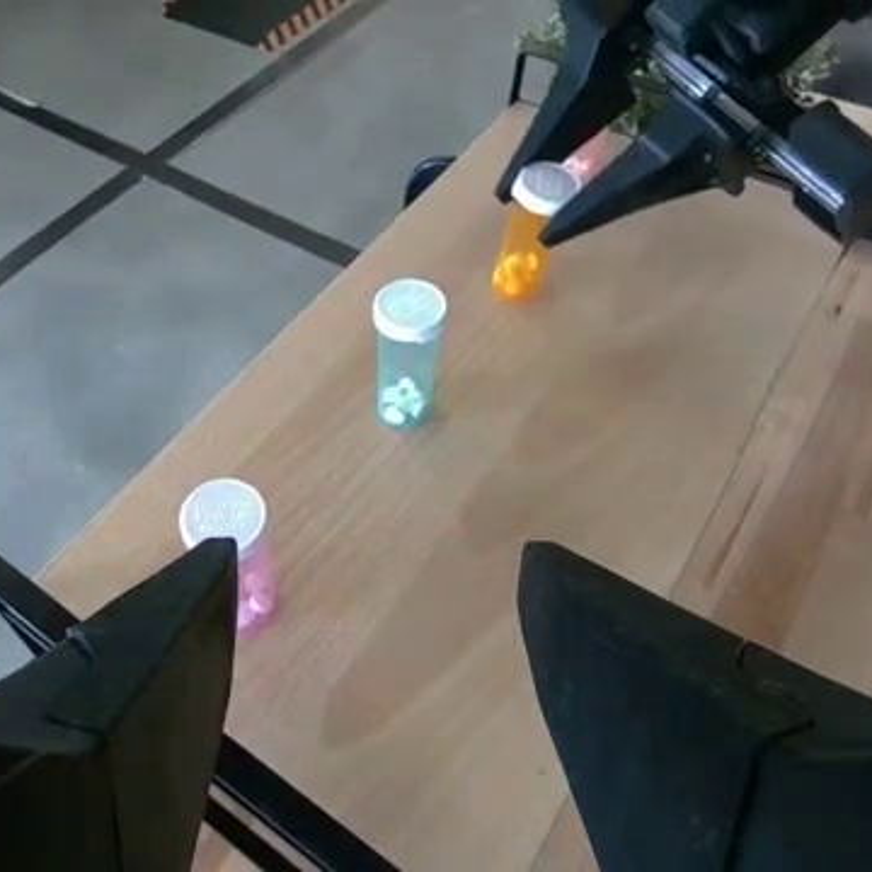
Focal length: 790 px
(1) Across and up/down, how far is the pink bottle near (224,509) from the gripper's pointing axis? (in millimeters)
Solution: Left 40 millimeters, then down 44 millimeters.
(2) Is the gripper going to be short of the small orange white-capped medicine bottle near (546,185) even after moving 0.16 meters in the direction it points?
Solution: Yes.
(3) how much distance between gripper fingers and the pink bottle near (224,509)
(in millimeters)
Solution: 133 millimeters.
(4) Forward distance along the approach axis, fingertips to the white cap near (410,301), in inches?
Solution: 7.6 inches.
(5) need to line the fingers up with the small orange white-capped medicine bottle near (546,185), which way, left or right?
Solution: Right.
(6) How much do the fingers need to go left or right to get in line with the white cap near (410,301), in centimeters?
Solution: Right 2.2 centimeters.
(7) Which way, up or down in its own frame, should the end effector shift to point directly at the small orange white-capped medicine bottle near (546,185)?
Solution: Up.
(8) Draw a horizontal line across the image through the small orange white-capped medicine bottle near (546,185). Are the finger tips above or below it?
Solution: Below.
